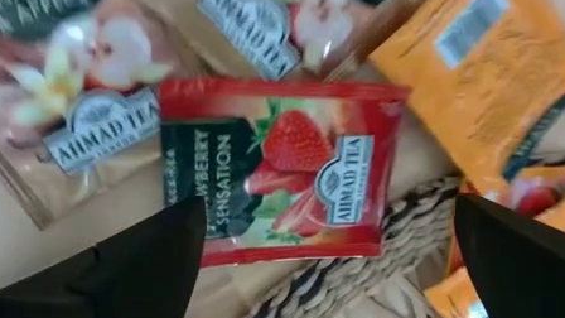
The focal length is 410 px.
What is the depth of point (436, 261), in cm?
16.1
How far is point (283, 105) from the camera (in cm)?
12.5
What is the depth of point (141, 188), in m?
0.128
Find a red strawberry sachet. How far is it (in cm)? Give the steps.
Pixel: (278, 148)
Endpoints: (165, 172), (390, 172)
Span in the image = 390 - 165 = 225 px
Physical span ~ 7.3 cm
Distance from the camera = focal length * physical span / span in the image = 410 * 7.3 / 225 = 13.3 cm
